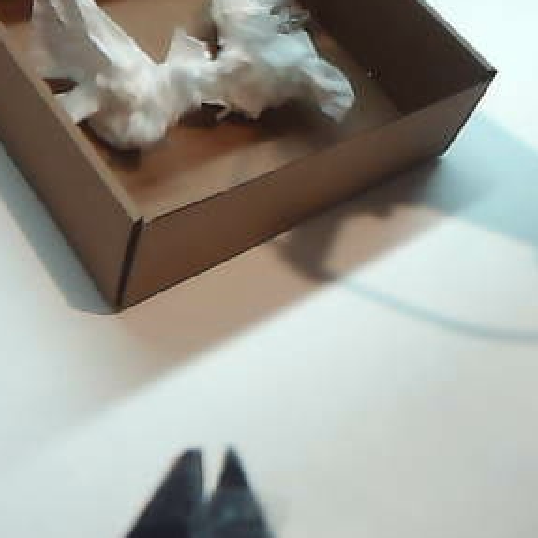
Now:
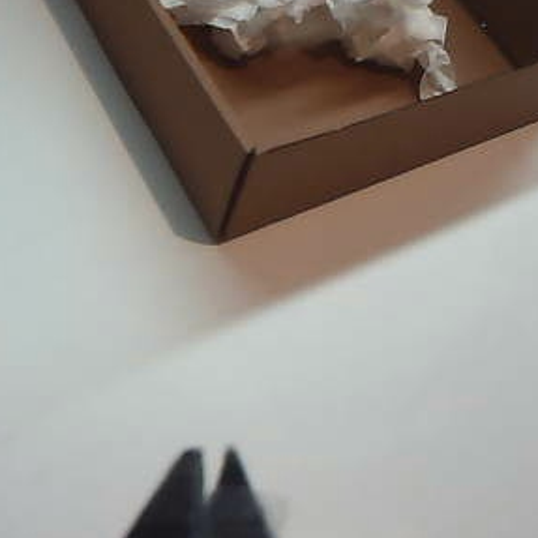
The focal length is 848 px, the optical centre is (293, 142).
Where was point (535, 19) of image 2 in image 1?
[415, 66]
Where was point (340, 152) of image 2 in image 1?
[231, 212]
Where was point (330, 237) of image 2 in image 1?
[230, 295]
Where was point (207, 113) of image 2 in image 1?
[94, 184]
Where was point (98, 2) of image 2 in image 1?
out of view
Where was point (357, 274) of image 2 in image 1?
[258, 330]
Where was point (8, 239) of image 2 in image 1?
out of view
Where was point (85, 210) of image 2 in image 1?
out of view
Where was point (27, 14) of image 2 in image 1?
out of view
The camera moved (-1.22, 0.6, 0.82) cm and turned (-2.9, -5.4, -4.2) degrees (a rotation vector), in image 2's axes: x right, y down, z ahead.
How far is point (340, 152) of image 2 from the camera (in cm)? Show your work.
Same point in image 1: (231, 212)
Lens distortion: small
With the camera's turn undone = (231, 212) rotated by (2.9, 5.4, 4.2) degrees = (308, 167)
Parallax in x = 308 - 340 = -32 px
Pixels from centre = 308 - 293 = 15 px
Depth = (focal length * move right - pixels from centre * move ahead) / parallax = (848 * (-1.22) - 15 * 0.82) / (-32) = (-1034.56 - 12.3) / (-32) = -1046.86 / (-32) = 32.7 cm
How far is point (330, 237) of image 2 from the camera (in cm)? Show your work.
Same point in image 1: (230, 295)
Lens distortion: small
With the camera's turn undone = (230, 295) rotated by (2.9, 5.4, 4.2) degrees = (301, 249)
Parallax in x = 301 - 330 = -29 px
Pixels from centre = 301 - 293 = 8 px
Depth = (focal length * move right - pixels from centre * move ahead) / parallax = (848 * (-1.22) - 8 * 0.82) / (-29) = (-1034.56 - 6.56) / (-29) = -1041.12 / (-29) = 35.9 cm
